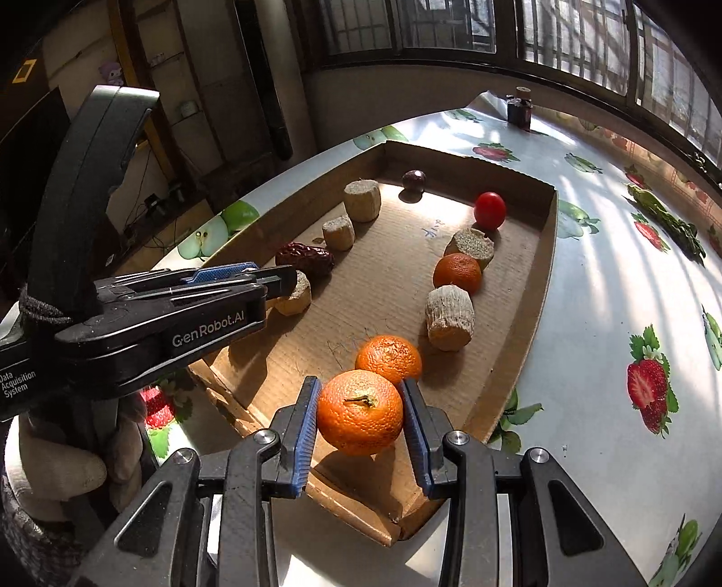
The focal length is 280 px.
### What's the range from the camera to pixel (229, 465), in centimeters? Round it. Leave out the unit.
6

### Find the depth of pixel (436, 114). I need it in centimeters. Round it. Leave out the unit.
40

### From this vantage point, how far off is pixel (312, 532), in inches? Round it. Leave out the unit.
4

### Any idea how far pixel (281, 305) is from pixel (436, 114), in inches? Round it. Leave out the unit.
18

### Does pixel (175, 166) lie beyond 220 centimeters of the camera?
no

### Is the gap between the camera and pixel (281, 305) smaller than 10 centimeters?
no

